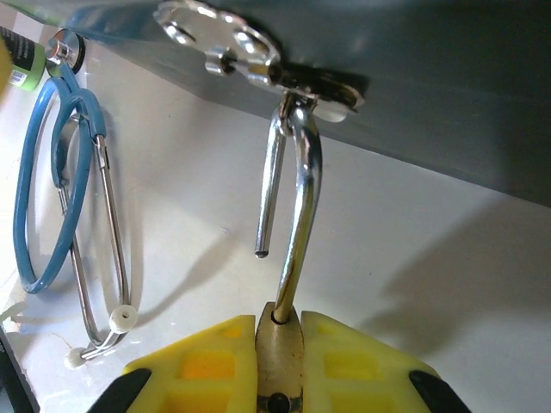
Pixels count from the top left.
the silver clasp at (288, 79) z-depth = 6.5 cm
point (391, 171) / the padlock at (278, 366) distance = 6.7 cm
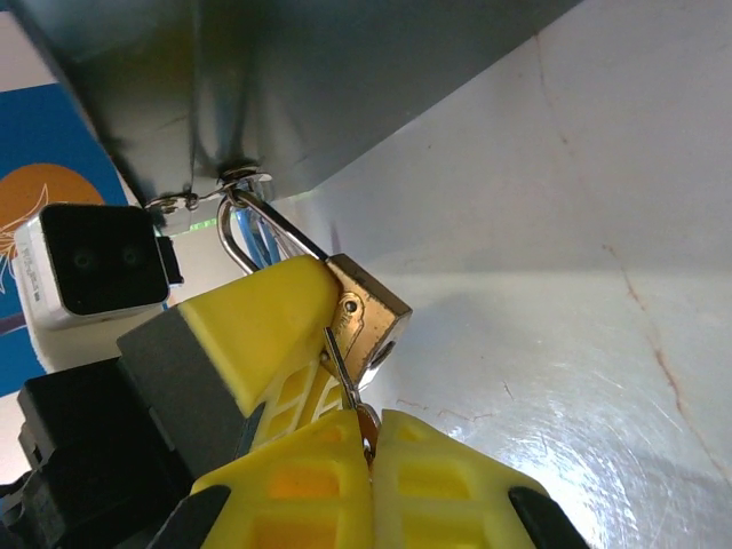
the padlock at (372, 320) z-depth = 11.5 cm
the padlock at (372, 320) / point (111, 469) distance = 8.5 cm
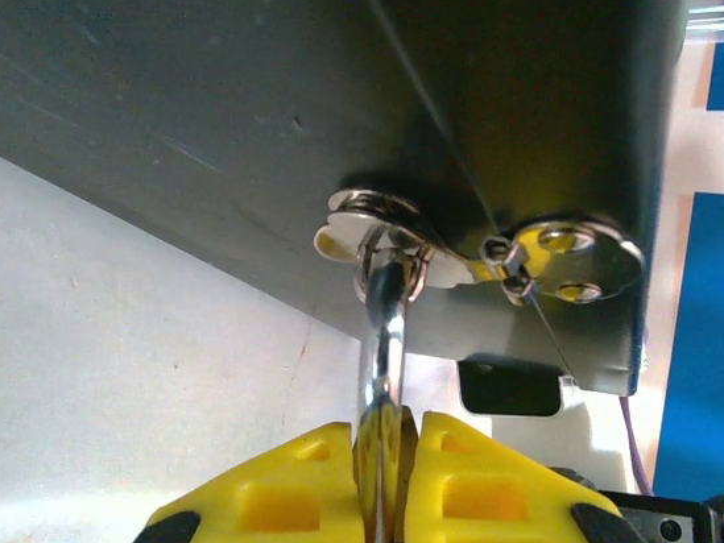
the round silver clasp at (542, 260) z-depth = 7.4 cm
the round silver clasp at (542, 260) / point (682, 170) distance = 66.3 cm
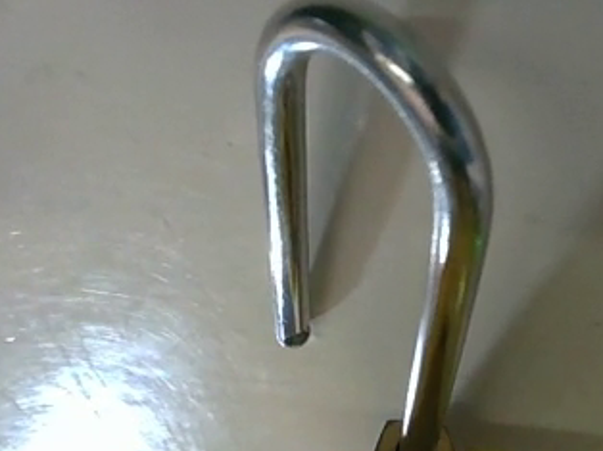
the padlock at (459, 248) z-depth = 6.6 cm
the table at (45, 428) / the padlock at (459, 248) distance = 10.2 cm
